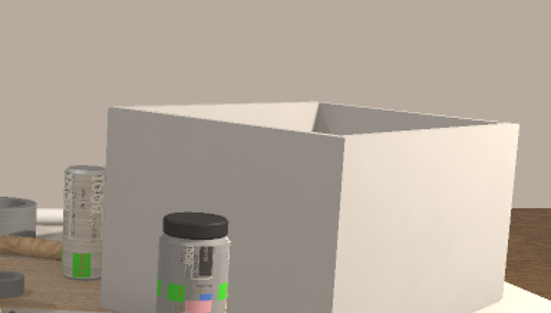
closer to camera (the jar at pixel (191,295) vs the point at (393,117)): The jar at pixel (191,295).
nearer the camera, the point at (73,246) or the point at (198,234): The point at (198,234).
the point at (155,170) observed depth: 111.5 cm.
